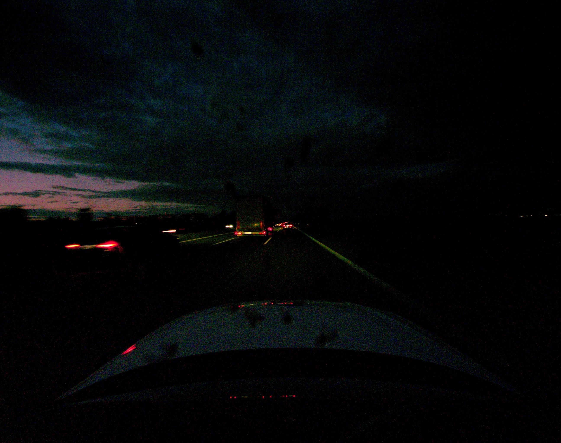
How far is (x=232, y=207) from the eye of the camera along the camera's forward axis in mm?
17406

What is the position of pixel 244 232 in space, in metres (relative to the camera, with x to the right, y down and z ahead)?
(-3.34, 1.02, 17.73)

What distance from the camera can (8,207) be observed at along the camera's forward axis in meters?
25.9

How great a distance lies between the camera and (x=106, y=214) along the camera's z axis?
40.1 m

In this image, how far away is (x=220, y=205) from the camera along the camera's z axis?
57.3 feet

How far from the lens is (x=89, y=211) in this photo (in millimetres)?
31977

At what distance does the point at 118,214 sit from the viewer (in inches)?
1672

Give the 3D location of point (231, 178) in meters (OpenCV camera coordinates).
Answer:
(-4.33, -3.38, 17.26)

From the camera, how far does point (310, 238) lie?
19400 millimetres

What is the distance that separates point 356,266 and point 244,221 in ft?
39.8

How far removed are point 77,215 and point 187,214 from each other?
3914 cm

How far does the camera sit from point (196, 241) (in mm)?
17881

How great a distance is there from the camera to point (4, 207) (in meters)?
25.6

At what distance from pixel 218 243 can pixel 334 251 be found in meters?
8.98

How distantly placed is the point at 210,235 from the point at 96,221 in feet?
90.8

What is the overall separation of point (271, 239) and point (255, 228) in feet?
5.66

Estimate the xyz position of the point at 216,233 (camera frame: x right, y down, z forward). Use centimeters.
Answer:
(-896, 179, 2787)
